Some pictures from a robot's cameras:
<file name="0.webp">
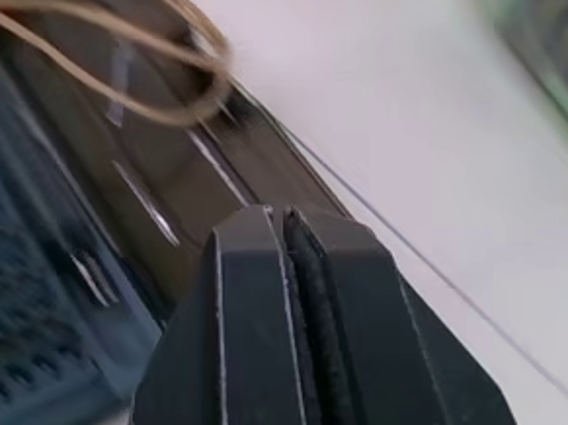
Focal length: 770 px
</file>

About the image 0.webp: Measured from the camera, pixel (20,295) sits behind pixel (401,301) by 5.5 inches.
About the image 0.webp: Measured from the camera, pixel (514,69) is 16.5 inches away.
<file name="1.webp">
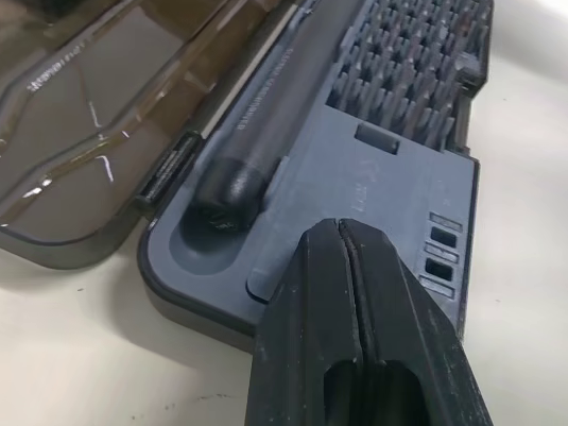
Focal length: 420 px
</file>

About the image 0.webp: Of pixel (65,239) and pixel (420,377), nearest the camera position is pixel (420,377).
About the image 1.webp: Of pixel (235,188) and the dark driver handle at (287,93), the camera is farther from the dark driver handle at (287,93).
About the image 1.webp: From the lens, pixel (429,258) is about 4.3 inches away.
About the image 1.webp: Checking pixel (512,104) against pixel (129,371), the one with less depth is pixel (129,371).
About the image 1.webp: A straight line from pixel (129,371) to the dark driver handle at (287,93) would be 3.4 inches long.
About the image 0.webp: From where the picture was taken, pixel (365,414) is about 2.5 inches away.
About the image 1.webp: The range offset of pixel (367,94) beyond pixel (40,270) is 1.5 inches.
